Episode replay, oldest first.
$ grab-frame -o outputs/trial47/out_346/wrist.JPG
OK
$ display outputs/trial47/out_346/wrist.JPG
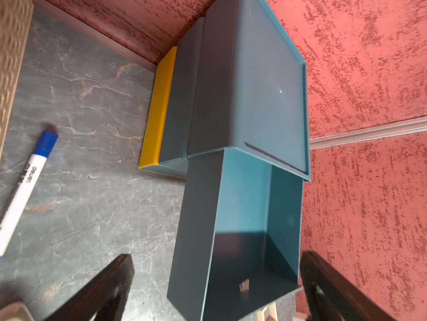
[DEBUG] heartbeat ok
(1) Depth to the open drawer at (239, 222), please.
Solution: Roughly 10.6 inches
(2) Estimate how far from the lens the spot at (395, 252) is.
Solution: Roughly 21.4 inches
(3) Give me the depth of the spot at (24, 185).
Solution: Roughly 8.5 inches
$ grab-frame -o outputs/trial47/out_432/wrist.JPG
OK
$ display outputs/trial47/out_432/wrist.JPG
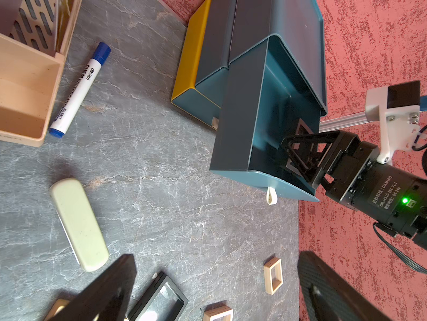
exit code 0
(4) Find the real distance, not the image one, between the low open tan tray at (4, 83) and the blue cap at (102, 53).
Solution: Roughly 4.5 inches
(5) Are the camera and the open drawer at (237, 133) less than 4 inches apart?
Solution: No
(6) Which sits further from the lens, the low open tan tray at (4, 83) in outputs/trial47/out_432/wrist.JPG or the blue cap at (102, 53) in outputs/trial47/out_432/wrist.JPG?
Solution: The blue cap
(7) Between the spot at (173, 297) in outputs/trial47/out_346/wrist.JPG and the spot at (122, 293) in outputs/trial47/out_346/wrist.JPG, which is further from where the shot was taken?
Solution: The spot at (173, 297) in outputs/trial47/out_346/wrist.JPG
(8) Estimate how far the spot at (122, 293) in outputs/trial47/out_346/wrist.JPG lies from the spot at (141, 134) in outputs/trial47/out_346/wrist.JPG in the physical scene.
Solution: Roughly 11.1 inches
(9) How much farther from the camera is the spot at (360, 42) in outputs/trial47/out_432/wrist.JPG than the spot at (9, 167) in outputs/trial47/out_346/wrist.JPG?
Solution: 7.9 inches
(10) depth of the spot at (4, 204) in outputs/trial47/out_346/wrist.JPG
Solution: Roughly 8.4 inches
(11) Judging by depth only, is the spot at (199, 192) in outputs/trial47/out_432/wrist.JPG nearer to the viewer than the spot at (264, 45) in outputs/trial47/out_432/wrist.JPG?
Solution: No
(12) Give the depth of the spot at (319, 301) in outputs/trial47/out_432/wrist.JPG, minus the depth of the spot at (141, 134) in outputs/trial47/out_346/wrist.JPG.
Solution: -10.0 inches
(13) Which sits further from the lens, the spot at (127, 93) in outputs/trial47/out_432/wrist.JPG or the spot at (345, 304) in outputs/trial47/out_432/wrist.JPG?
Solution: The spot at (127, 93) in outputs/trial47/out_432/wrist.JPG
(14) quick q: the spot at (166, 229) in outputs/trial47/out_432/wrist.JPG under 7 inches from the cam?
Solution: No
